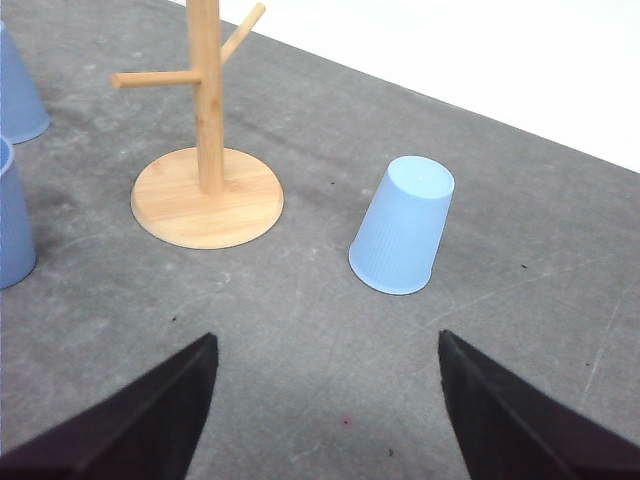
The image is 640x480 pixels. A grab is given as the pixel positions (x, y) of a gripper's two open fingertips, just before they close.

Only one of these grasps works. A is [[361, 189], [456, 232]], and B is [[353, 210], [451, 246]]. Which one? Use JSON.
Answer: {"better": "A", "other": "slips"}

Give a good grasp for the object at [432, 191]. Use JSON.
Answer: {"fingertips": [[362, 193], [456, 226]]}

